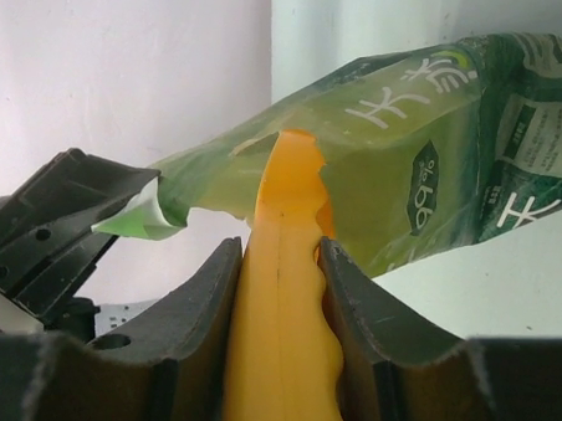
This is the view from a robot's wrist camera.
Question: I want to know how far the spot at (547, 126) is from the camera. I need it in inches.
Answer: 10.5

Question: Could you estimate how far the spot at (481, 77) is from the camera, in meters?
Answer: 0.244

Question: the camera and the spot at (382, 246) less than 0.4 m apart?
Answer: Yes.

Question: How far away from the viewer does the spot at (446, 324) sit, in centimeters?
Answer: 50.3

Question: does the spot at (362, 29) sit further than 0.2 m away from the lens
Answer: Yes.

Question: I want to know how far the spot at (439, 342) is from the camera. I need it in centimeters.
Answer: 7.2

